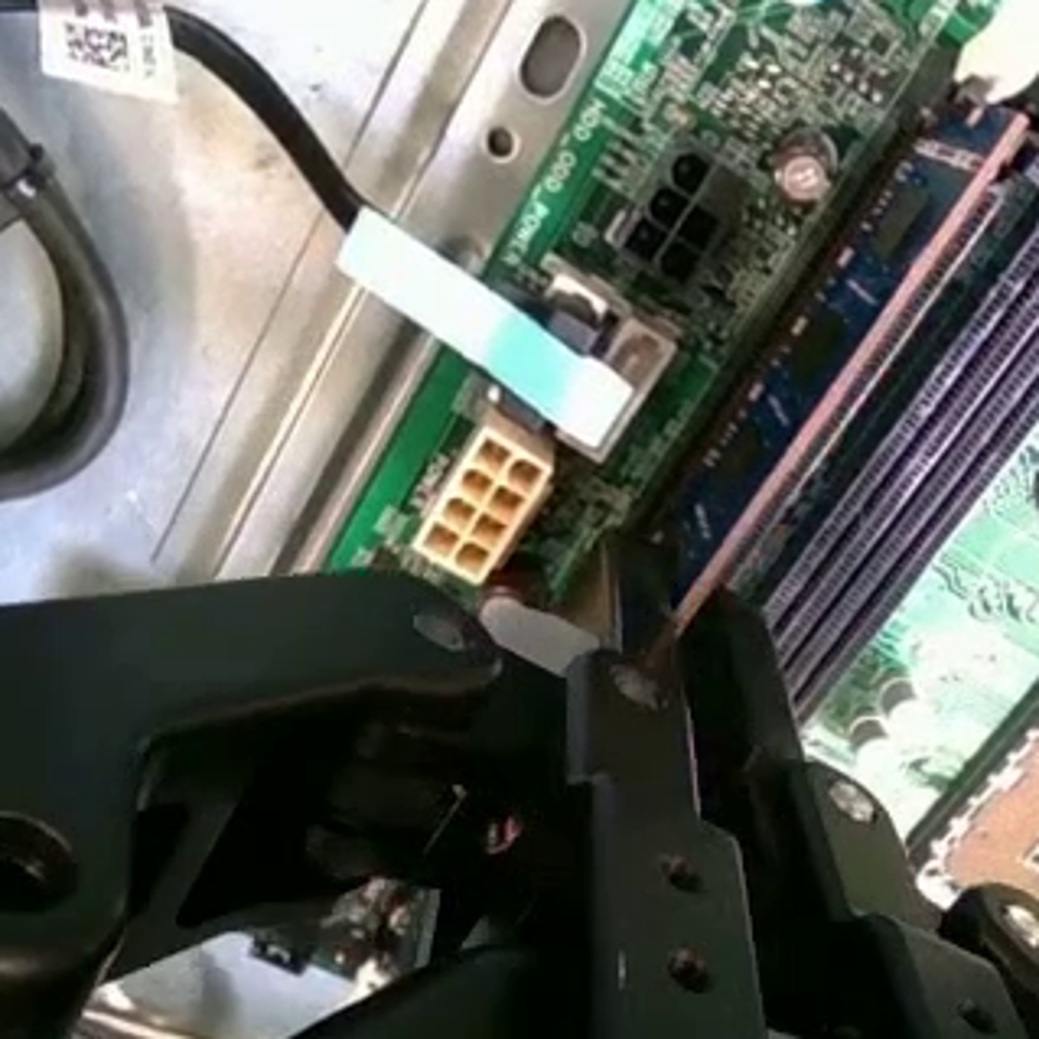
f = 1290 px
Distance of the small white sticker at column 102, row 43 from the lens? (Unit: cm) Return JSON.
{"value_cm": 13.7}
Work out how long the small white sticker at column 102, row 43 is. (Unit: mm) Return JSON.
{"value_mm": 14}
